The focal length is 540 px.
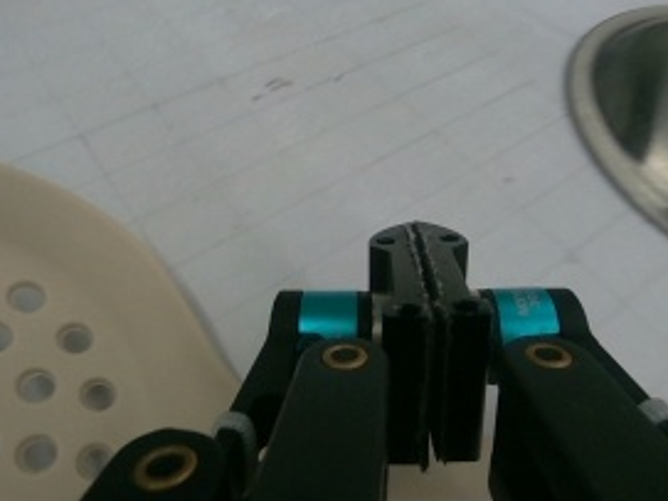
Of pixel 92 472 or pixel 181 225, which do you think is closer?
pixel 92 472

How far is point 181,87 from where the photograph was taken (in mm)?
178

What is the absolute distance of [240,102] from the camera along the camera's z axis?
0.176 meters

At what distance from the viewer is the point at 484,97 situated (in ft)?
0.603

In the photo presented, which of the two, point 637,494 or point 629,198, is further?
point 629,198

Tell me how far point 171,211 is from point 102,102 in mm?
51

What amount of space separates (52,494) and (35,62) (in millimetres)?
138

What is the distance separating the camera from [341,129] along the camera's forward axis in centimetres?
17.1

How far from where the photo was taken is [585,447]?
0.169 feet

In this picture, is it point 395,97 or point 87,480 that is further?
point 395,97

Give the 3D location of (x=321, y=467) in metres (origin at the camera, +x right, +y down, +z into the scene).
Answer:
(-0.001, 0.020, 0.051)

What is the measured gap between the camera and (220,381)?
10.6 cm

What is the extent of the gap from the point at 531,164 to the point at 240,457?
0.451 ft

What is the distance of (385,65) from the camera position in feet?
0.625

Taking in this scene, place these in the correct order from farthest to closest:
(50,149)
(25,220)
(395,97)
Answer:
(395,97) → (50,149) → (25,220)

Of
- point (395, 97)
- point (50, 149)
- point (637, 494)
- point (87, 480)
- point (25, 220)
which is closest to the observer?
point (637, 494)

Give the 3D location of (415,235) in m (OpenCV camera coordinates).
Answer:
(0.015, -0.003, 0.095)

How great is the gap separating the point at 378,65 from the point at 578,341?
0.466 ft

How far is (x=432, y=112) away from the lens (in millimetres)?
178

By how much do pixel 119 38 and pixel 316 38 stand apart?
0.227ft

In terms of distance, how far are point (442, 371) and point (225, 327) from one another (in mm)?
71

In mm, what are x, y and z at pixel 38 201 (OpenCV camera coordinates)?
(-78, -13, 144)

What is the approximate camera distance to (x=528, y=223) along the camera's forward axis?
0.506 ft
